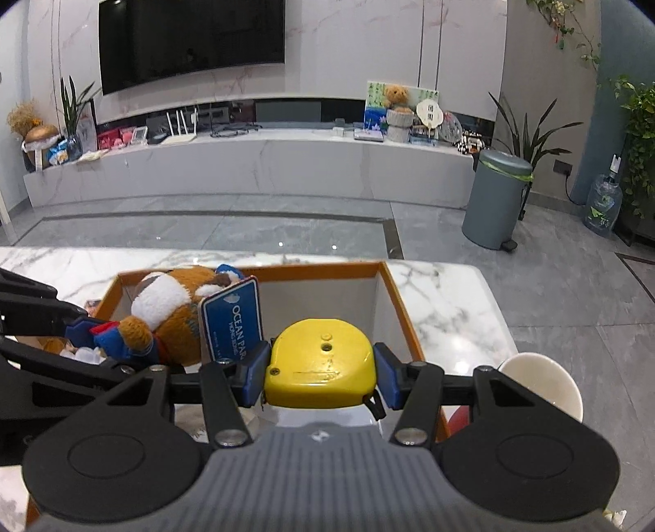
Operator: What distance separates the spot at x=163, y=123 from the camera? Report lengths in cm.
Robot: 152.7 centimetres.
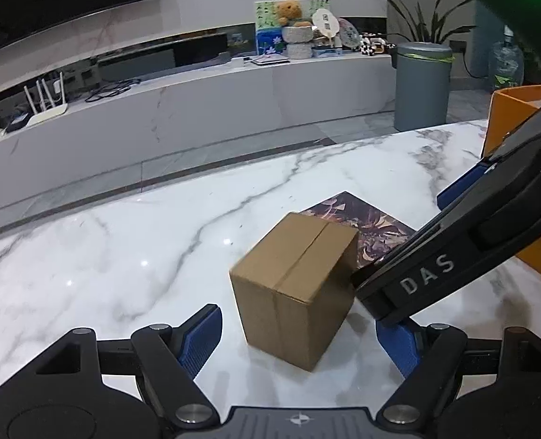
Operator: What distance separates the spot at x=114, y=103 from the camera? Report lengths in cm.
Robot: 128.9 centimetres.
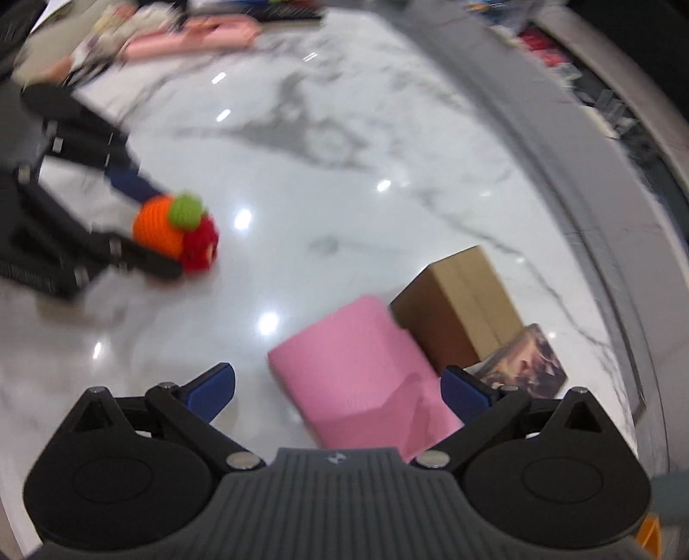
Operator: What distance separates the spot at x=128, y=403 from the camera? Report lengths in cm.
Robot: 8.1 centimetres.
